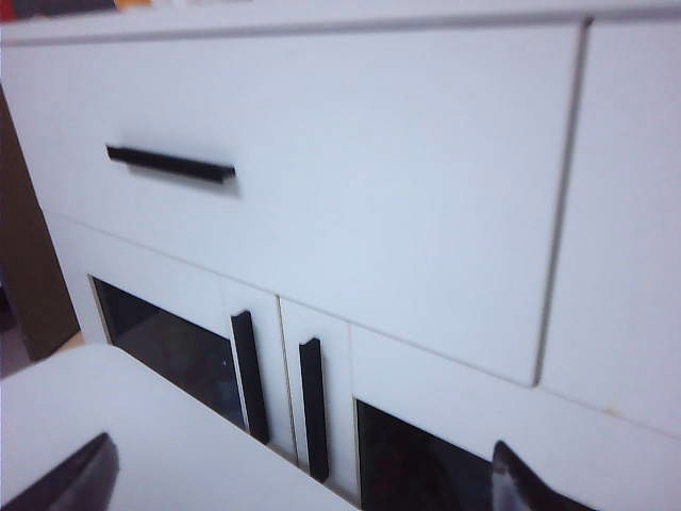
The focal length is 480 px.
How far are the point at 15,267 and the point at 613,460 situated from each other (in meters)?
1.892

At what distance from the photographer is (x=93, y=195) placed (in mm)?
502

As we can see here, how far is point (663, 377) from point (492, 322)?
0.271 ft

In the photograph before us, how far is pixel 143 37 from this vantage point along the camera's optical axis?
359 millimetres

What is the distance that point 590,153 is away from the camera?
0.209 metres

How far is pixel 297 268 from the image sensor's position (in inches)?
13.96

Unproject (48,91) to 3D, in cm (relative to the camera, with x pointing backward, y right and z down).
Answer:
(-47.2, -29.0, -15.8)

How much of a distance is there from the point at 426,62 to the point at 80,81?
0.340 metres

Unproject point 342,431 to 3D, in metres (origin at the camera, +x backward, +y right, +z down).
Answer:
(-0.400, -0.004, 0.147)

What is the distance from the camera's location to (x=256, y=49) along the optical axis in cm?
29.8

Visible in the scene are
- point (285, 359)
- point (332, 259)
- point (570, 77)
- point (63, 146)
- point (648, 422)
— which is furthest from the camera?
point (63, 146)

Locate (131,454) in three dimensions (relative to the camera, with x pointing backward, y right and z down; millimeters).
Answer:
(-393, -174, 162)

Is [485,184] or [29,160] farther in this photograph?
[29,160]

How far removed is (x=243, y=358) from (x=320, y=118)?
231 mm

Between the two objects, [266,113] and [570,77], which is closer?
[570,77]

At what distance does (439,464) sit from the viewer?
34.7cm

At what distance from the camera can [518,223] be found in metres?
0.240

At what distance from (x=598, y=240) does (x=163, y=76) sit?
0.312m

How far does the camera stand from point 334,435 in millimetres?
407

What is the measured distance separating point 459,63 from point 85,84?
350 millimetres

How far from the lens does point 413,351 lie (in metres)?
0.317

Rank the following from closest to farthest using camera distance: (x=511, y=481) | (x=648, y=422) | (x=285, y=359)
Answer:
(x=511, y=481) → (x=648, y=422) → (x=285, y=359)

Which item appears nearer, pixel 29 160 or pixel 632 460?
pixel 632 460
